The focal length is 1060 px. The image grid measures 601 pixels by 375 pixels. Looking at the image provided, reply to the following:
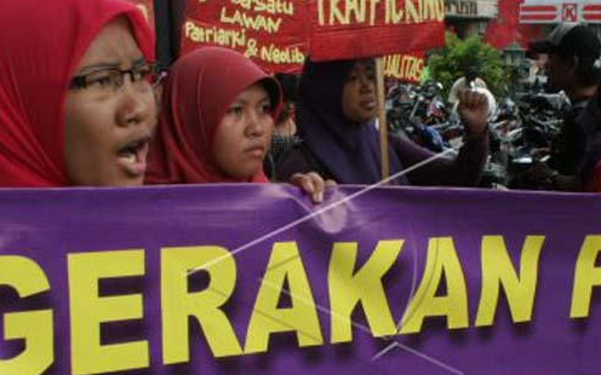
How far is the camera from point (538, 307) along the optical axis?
2234 mm

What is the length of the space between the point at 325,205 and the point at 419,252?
0.78 feet

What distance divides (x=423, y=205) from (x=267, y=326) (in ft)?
1.44

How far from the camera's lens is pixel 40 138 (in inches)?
74.9

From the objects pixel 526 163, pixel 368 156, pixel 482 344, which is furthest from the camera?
pixel 526 163

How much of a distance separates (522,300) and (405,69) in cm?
610

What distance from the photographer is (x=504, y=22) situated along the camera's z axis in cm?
4675

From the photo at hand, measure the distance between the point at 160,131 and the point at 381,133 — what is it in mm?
820

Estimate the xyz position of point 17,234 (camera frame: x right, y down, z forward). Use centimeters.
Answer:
(-44, 7, 167)

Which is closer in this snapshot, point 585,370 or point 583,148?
point 585,370

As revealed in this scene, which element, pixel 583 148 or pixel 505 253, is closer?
pixel 505 253

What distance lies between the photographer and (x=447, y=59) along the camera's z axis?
27.6 meters

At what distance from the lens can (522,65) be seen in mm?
32116

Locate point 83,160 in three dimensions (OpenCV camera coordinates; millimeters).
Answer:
(-387, -48, 1899)

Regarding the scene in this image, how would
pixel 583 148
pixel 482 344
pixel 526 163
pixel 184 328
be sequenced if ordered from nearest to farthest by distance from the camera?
pixel 184 328, pixel 482 344, pixel 583 148, pixel 526 163

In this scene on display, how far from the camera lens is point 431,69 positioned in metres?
28.2

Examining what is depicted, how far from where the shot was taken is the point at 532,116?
1576 centimetres

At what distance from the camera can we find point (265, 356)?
6.15 ft

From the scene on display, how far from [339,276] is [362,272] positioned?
52mm

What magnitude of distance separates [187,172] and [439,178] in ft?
6.49

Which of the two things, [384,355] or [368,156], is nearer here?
[384,355]

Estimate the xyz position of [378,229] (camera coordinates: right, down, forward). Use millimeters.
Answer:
(152, 81, 2049)

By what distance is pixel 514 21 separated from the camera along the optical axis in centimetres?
4652
